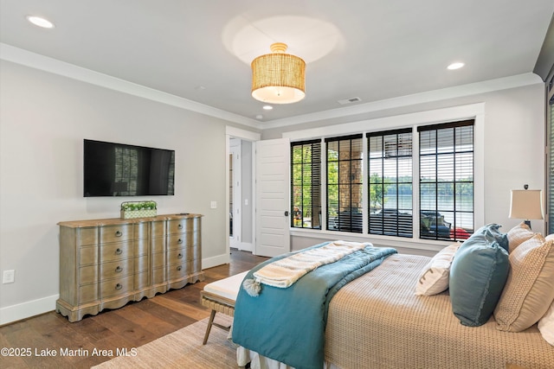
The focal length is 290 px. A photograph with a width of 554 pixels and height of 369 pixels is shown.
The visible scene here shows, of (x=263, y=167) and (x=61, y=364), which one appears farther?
(x=263, y=167)

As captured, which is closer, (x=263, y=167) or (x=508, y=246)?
(x=508, y=246)

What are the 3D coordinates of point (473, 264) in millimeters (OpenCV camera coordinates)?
(1007, 407, 1493)

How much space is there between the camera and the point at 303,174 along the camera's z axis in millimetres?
5391

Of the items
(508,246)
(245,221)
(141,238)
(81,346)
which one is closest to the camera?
(508,246)

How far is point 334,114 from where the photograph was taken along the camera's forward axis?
4.93 meters

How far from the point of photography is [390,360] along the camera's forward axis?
1.56 m

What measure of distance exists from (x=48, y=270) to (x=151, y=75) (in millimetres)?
2439

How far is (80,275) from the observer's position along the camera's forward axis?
9.62ft

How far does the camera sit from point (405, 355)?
1.53 metres

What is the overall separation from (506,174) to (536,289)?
274cm

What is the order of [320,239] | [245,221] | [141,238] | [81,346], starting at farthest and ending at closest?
1. [245,221]
2. [320,239]
3. [141,238]
4. [81,346]

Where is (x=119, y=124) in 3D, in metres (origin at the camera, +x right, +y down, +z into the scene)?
(-2.01, -0.77, 3.71)

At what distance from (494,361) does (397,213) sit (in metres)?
3.16

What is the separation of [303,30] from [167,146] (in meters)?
2.65

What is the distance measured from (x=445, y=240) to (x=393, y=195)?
2.99 feet

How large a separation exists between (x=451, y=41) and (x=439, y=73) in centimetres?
80

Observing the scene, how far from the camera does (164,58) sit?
3.04m

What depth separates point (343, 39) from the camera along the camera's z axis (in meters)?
2.63

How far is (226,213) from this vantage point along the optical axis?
516 cm

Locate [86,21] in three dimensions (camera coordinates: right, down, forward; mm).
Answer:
(-1552, -1330, 2375)

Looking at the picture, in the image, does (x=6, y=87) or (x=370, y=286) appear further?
(x=6, y=87)

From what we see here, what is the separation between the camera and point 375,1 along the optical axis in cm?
211
